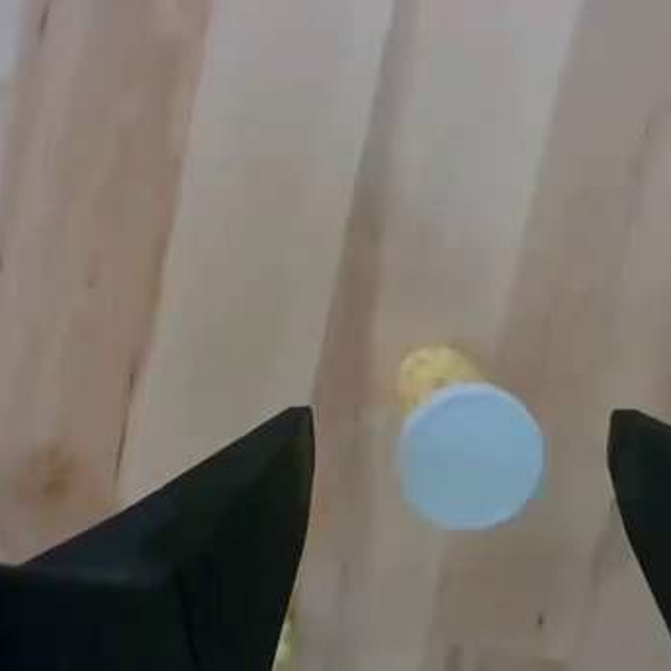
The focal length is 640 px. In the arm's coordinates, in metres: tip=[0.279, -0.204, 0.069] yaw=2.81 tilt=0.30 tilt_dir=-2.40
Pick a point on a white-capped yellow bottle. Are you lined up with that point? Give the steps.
White-capped yellow bottle: pixel (472, 452)
Spot straight below the gripper: (459, 428)
Gap right in the picture ≈ 0.003 m
Gap up in the picture ≈ -0.004 m
Picture right, in the arm's axes = (cos(yaw), sin(yaw)) = (cos(2.81), sin(2.81)) = (-0.946, 0.326)
Picture up, in the arm's axes = (-sin(yaw), cos(yaw)) = (-0.326, -0.946)
Move = gap right * picture right + gap up * picture up = 0.003 * (-0.946, 0.326) + (-0.004) * (-0.326, -0.946) = (-0.002, 0.005) m
Target = tip + move = (0.279, -0.204) + (-0.002, 0.005) = (0.277, -0.199) m
Length of the move = sqrt((-0.002)^2 + 0.005^2) = 0.005 m
Lined up (within 0.02 m)? 0.005 < 0.02, so yes
